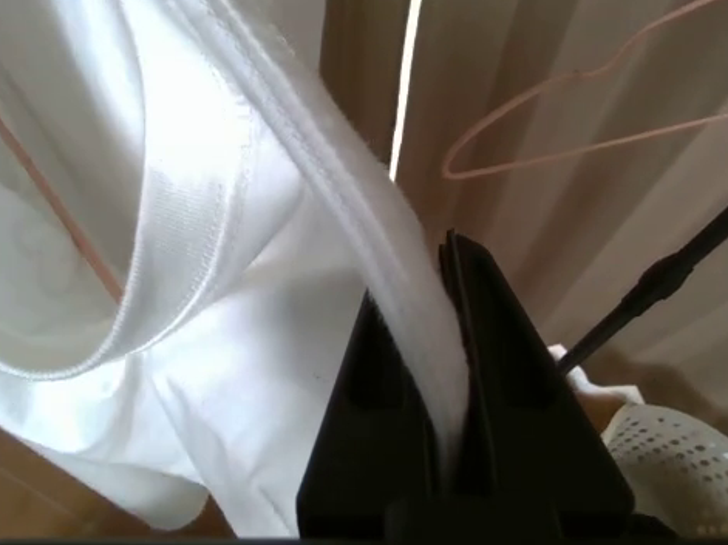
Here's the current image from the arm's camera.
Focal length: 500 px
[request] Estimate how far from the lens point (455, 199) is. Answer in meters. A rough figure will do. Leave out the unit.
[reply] 1.02
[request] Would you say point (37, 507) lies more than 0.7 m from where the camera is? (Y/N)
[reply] Y.
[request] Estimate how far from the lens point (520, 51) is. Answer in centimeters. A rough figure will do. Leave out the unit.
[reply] 69
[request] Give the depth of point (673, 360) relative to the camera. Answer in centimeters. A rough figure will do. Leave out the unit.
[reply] 101
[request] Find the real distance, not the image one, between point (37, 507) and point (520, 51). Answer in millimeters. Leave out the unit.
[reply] 1272
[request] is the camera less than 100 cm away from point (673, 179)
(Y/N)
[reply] Y.
